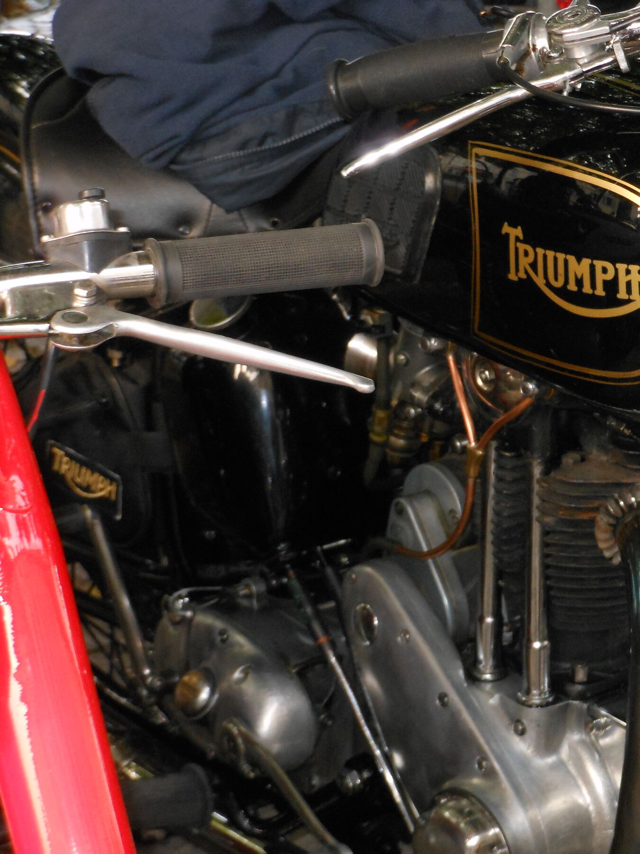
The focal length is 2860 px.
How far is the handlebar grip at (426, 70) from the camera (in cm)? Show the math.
Edge pixels: (331, 92), (497, 54)
Actual size ≈ 12.0 cm
Apparent size = sqrt((497 - 331)^2 + (92 - 54)^2) = 170 px
Distance = focal length * actual size / apparent size = 2860 * 12.0 / 170 = 201.9 cm
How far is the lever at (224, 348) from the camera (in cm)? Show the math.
Edge pixels: (49, 332), (372, 379)
Actual size ≈ 17.1 cm
Apparent size = sqrt((372 - 49)^2 + (379 - 332)^2) = 326 px
Distance = focal length * actual size / apparent size = 2860 * 17.1 / 326 = 150.0 cm
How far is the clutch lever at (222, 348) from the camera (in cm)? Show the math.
Edge pixels: (49, 331), (370, 379)
Actual size ≈ 17.0 cm
Apparent size = sqrt((370 - 49)^2 + (379 - 331)^2) = 325 px
Distance = focal length * actual size / apparent size = 2860 * 17.0 / 325 = 149.6 cm
